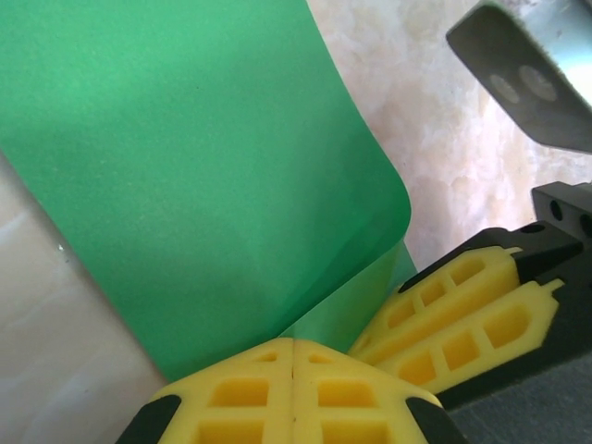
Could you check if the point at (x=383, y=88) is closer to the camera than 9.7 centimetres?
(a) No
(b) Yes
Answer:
a
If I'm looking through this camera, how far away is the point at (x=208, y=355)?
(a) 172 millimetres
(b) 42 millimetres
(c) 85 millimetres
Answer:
c
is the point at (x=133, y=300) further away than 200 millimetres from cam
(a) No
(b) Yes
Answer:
a
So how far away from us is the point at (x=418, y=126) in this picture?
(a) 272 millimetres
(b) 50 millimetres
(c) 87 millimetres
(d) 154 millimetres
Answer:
d
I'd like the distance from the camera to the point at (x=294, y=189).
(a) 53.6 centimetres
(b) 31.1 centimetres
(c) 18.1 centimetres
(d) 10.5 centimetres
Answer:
d
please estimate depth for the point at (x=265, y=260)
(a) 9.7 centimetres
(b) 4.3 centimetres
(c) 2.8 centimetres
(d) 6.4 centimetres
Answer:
a
